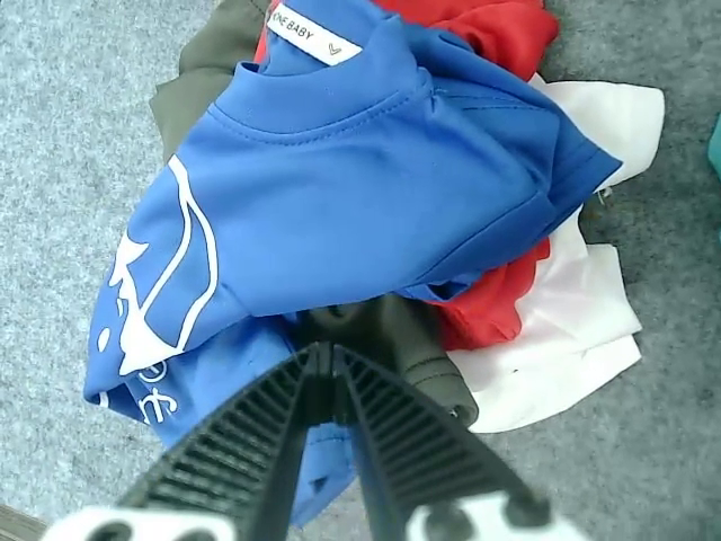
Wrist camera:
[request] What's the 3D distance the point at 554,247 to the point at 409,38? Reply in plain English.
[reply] Somewhere around 4.3 in.
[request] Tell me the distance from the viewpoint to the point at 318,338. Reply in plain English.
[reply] Its depth is about 8.7 in.
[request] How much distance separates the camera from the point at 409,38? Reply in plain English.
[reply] Estimated at 7.2 in.
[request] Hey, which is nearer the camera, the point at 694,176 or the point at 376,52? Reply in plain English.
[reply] The point at 376,52 is the nearer one.
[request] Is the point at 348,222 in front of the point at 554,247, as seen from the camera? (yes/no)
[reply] yes
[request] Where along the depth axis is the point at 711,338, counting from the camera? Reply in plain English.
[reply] About 9.7 in from the camera.
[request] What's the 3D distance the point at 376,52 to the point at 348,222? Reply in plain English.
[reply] Straight line: 2.3 in.
